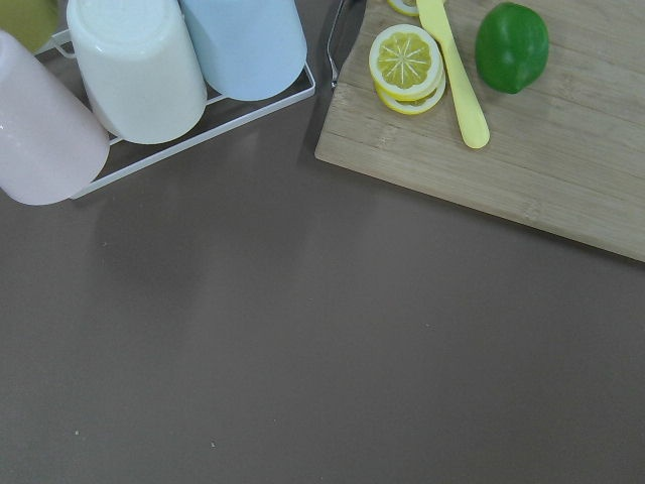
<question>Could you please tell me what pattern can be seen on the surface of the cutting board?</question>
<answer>Light wood grain</answer>
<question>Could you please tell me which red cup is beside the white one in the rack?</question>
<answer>None is red; the neighbouring cups are pale pink and light blue.</answer>
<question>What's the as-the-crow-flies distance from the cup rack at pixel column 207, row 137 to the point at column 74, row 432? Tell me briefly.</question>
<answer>Just about 0.263 m.</answer>
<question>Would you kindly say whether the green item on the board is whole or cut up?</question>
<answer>The green item is whole.</answer>
